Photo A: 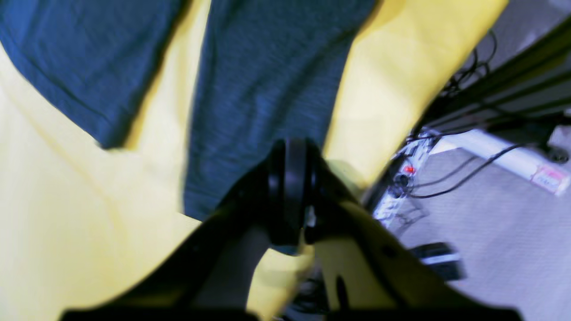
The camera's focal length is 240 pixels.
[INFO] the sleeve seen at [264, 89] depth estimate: 16.9cm
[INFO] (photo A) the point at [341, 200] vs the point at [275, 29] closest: the point at [341, 200]
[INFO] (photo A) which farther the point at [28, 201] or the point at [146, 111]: the point at [28, 201]
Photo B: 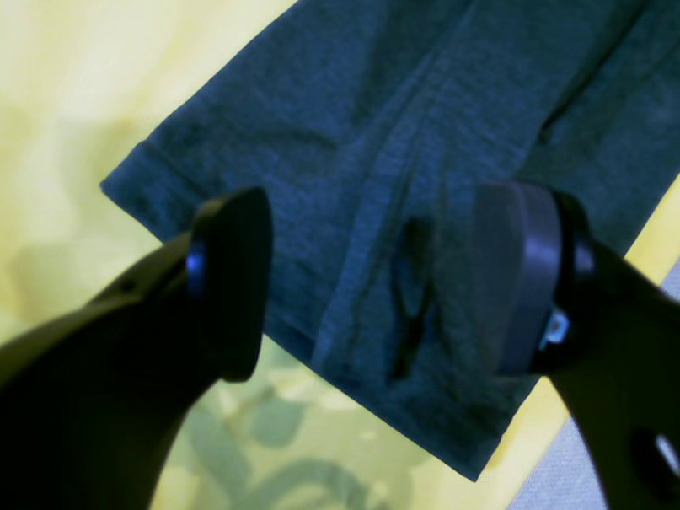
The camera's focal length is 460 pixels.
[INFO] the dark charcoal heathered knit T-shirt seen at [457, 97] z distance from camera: 16.7cm
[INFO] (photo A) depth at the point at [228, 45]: 17.4cm
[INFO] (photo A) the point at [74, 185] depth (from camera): 24.2cm
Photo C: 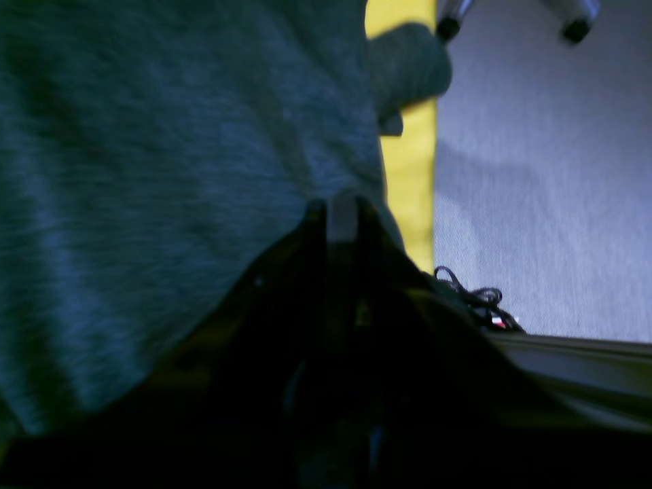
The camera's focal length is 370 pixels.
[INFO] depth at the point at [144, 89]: 12.6cm
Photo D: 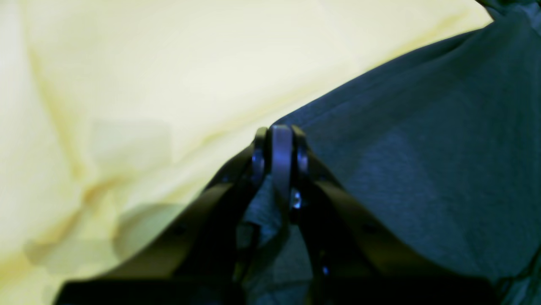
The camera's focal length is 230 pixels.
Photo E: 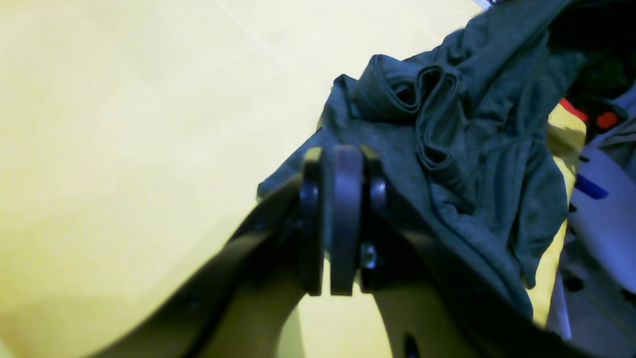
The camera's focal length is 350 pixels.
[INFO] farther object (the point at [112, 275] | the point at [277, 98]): the point at [277, 98]
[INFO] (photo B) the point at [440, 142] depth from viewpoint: 16.9cm
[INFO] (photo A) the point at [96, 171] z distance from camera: 23.1cm
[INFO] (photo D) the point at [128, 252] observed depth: 14.5cm
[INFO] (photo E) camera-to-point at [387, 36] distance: 35.5cm
